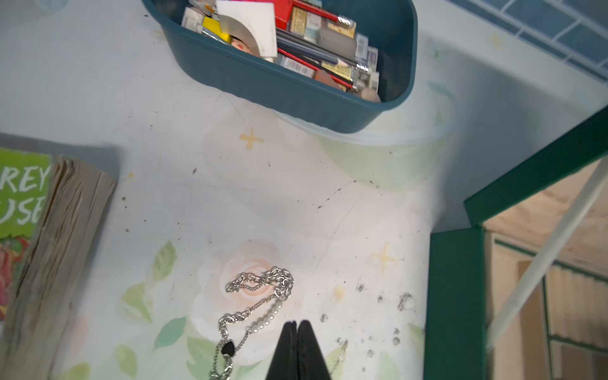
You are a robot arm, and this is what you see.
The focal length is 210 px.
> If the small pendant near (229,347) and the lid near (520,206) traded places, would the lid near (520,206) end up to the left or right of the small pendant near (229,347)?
Left
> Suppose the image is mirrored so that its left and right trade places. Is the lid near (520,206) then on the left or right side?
Left
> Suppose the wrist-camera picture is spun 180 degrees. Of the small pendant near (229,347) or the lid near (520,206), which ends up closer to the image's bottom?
The lid
